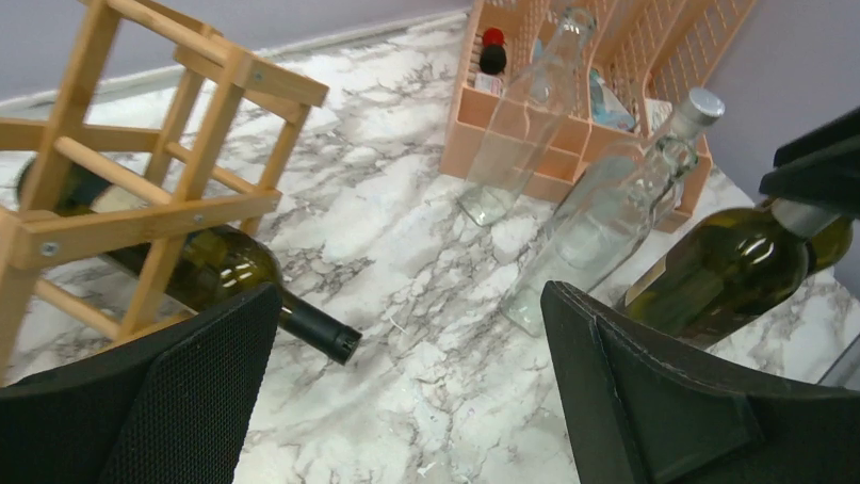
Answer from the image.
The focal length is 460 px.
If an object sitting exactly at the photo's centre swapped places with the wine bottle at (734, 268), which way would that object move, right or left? Right.
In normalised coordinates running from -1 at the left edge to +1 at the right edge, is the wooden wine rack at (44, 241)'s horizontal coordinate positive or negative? Negative.
